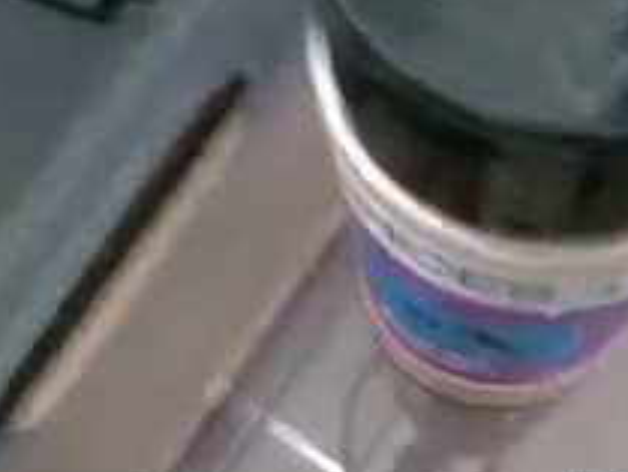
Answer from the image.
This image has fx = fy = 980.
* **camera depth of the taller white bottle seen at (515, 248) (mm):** 88
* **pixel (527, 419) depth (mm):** 174
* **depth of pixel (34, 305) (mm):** 119
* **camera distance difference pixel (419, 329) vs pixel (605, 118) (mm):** 63
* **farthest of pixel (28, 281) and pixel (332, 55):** pixel (28, 281)
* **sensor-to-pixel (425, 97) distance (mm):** 71
